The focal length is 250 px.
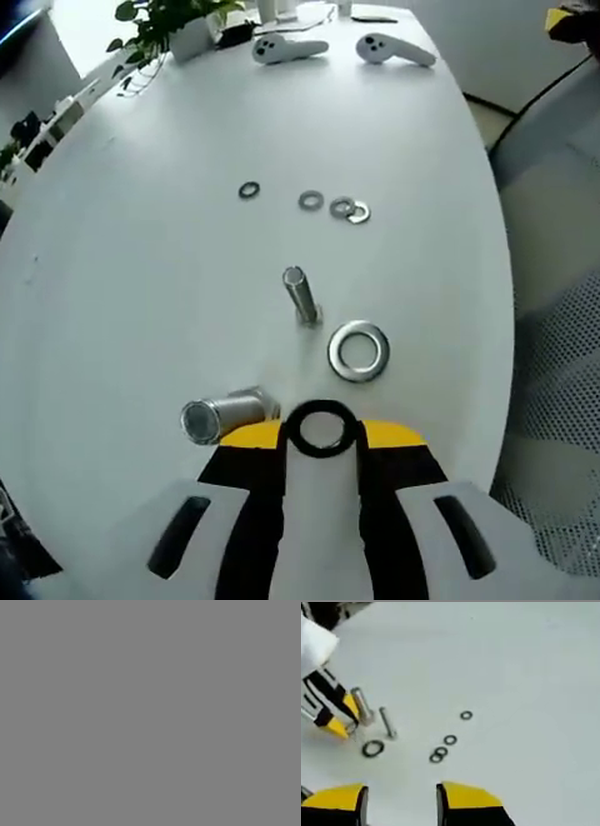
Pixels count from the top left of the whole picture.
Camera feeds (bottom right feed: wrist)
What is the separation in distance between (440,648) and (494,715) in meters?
0.258

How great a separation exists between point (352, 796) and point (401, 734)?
29.2cm

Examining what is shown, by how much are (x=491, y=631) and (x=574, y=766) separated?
41.6 cm

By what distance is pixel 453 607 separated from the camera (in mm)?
770

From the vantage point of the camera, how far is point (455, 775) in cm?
32.1

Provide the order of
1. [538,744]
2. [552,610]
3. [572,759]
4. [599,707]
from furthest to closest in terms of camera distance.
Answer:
[552,610] > [599,707] > [538,744] > [572,759]

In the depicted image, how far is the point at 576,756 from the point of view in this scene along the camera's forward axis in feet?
1.031

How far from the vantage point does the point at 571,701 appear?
1.279 ft

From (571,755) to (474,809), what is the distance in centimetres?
27.8

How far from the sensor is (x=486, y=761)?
33.3 cm

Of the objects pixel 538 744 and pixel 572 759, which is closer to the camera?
pixel 572 759

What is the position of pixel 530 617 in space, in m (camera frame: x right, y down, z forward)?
(0.238, -0.258, 0.641)

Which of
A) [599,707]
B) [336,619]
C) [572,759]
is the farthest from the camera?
[336,619]

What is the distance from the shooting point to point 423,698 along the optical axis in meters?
0.443

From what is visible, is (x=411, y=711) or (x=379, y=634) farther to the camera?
(x=379, y=634)

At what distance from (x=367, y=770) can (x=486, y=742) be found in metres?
0.174

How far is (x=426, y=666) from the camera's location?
52.2 cm

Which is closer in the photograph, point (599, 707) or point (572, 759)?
point (572, 759)

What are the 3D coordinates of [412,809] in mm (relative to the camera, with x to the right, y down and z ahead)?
(-41, 119, 290)

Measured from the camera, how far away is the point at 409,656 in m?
0.564

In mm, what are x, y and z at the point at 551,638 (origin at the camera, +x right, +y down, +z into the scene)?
(251, -167, 545)

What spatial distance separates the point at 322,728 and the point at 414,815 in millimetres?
181

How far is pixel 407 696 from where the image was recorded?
1.486 ft
